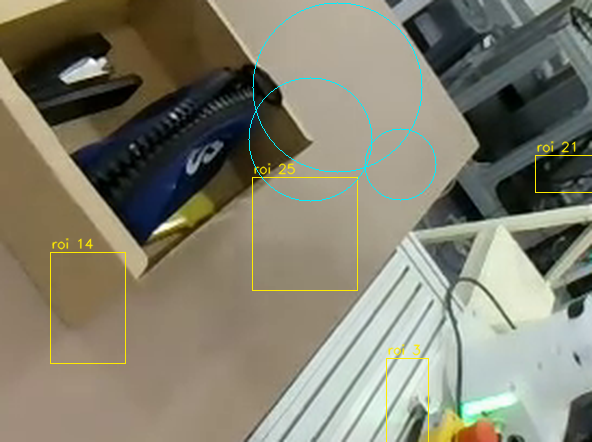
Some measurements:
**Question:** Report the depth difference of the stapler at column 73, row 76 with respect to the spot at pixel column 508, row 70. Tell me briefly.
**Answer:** My estimate is -1960 mm.

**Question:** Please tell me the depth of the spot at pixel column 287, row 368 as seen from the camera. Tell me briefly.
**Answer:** Somewhere near 625 mm.

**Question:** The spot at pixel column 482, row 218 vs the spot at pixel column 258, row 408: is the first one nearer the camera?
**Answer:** No

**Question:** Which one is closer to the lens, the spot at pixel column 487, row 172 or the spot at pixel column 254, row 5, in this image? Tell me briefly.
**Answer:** Looks like the spot at pixel column 254, row 5.

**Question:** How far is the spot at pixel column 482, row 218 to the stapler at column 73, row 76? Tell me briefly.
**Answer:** approx 2348 mm

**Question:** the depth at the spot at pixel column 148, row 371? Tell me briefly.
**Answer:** 531 mm.

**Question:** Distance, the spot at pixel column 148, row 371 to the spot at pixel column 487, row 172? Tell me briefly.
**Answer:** It comes to 2275 mm.

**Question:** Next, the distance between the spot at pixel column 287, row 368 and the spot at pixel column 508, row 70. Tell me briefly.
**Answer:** It's about 2131 mm.

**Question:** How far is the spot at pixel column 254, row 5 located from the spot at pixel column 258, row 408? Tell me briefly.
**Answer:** Straight line: 440 mm.

